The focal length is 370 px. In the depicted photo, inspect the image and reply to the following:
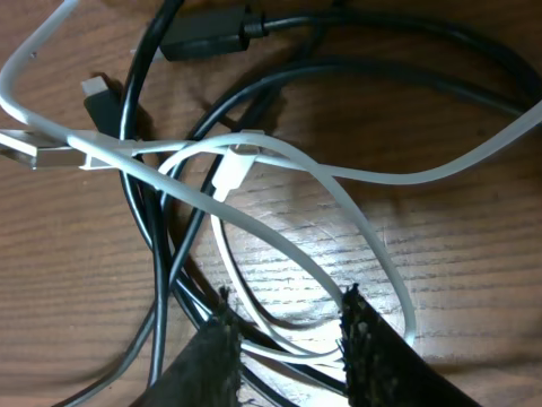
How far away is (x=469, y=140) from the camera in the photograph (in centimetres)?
11.3

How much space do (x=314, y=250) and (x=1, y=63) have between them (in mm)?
138

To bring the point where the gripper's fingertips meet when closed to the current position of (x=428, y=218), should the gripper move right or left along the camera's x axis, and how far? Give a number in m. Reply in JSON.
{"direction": "right", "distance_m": 0.051}

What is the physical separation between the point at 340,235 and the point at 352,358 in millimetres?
64

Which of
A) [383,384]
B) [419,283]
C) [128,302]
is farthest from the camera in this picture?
[128,302]

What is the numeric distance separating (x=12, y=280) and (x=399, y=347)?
17.3 centimetres

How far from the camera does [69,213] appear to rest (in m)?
0.15

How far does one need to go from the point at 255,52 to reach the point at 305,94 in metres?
0.02

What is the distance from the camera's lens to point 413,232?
0.407 ft

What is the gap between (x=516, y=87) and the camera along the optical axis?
0.350 feet

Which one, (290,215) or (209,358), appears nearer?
(209,358)

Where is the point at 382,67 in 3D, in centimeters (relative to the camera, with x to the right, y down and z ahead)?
(3.4, -4.1, 11.0)

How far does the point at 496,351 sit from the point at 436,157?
74mm

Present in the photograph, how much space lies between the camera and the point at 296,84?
11.9 cm

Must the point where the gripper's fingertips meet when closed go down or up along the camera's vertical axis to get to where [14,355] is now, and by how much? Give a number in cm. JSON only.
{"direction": "down", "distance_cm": 3.9}

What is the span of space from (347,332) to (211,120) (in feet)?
0.26

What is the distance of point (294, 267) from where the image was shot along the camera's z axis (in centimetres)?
13.6

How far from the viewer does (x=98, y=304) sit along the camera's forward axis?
160 millimetres

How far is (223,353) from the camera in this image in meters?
0.08

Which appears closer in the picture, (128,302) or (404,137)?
(404,137)

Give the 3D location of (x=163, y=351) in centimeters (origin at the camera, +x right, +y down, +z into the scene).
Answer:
(-4.3, 5.9, 14.8)

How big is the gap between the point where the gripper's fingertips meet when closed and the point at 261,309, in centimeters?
5.0

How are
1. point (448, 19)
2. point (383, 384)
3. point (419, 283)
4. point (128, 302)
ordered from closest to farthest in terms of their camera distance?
point (383, 384) < point (448, 19) < point (419, 283) < point (128, 302)

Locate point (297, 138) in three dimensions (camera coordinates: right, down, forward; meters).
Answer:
(0.009, -0.022, 0.124)

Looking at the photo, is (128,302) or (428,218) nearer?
(428,218)

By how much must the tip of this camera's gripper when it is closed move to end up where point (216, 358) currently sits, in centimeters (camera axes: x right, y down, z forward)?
(-1.3, -0.1, -1.5)

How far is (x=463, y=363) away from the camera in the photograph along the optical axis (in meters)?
0.13
